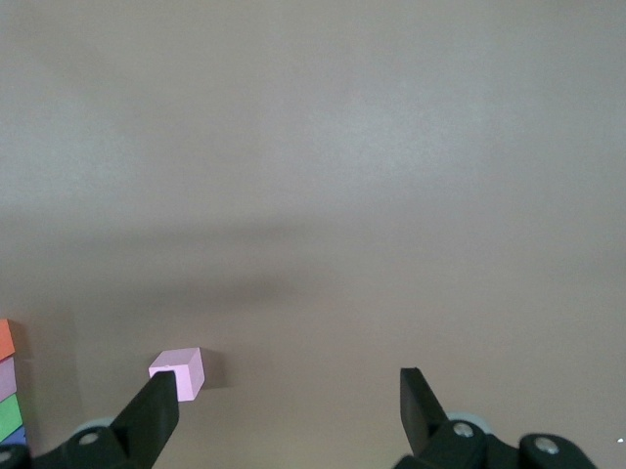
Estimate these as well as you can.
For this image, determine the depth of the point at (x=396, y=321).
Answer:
613 millimetres
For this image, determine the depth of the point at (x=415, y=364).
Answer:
625 millimetres
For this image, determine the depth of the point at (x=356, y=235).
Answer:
591 millimetres
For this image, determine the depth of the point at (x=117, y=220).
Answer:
593 millimetres
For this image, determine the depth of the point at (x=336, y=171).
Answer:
575 millimetres
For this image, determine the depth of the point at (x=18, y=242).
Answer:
602 millimetres
